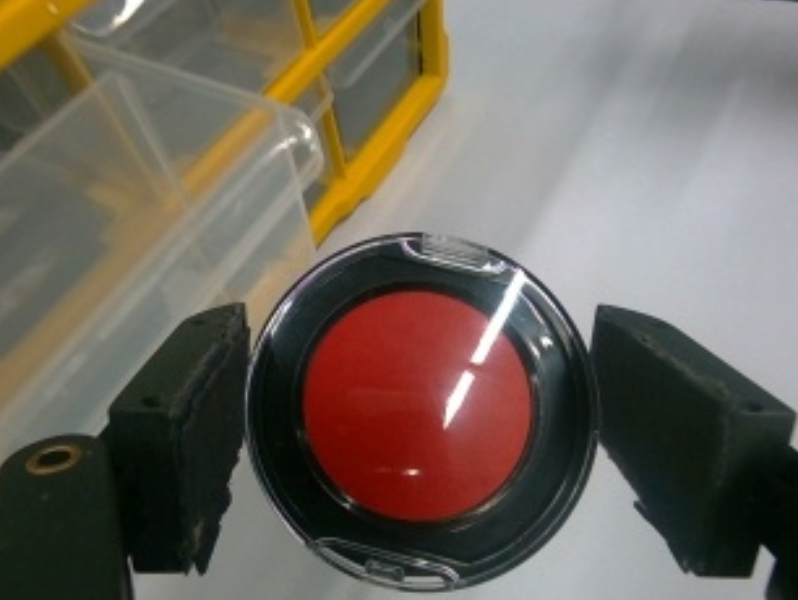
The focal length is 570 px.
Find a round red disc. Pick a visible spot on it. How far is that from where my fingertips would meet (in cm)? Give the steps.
Where the fingertips would meet: pixel (418, 345), depth: about 11.4 cm
Round red disc: pixel (418, 390), depth: about 8.4 cm
Forward = object depth - fingertip depth = 8.4 - 11.4 = -3.0 cm
Right of the fingertips: about -0.3 cm
Down from the fingertips: about 0.5 cm
Straight-line distance = sqrt(forward^2 + right^2 + down^2) = sqrt((-3.0)^2 + (-0.3)^2 + 0.5^2) = 3.1 cm
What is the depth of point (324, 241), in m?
0.39
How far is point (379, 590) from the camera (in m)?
0.27
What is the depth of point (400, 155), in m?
0.42
